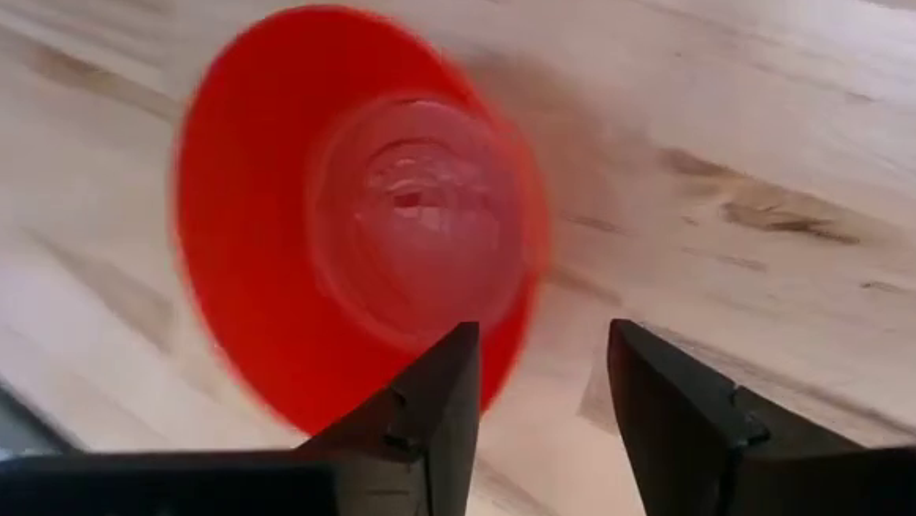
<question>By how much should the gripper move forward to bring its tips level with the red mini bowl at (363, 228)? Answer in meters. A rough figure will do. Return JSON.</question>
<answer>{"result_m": 0.08}</answer>
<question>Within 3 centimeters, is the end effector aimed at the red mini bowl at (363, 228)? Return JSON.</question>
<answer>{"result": false}</answer>
